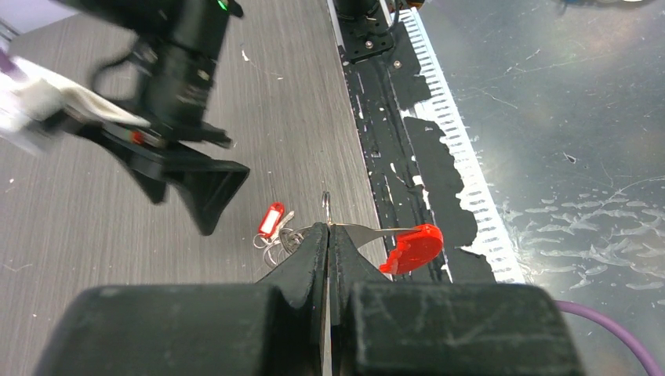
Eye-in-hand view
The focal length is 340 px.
### How far off is pixel (270, 188) from whoever took this picture? Roughly is fine.
around 45 cm

### Estimate the camera's range to pixel (399, 72). Roughly is fine.
around 47 cm

### Compute the depth of pixel (585, 132) in camera coordinates. Roughly is fine.
around 38 cm

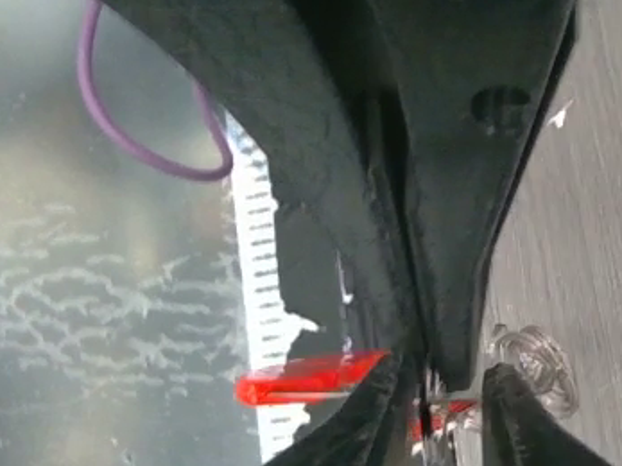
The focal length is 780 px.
### How far off is pixel (128, 239) from whoever took this picture? Roughly is fine.
around 58 cm

### Estimate the camera's range to pixel (291, 146). Roughly is fine.
around 11 cm

### Compute the depth of pixel (436, 135) in camera coordinates. Roughly is fine.
around 10 cm

